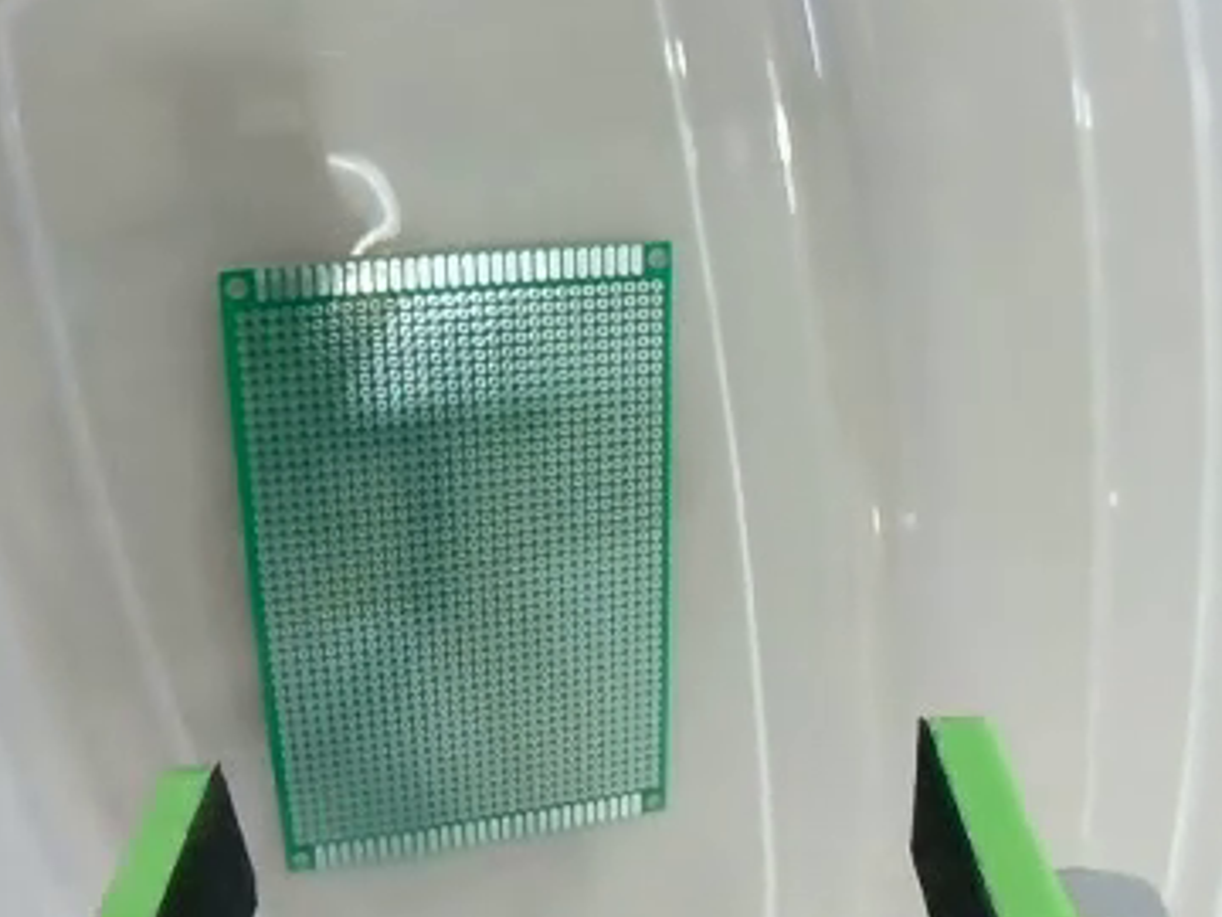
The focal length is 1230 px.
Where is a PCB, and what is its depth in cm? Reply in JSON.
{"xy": [446, 548], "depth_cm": 23.0}
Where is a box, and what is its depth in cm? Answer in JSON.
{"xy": [1216, 273], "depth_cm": 15.3}
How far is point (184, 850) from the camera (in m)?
0.125
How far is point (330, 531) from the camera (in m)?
0.224
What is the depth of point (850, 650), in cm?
25.9
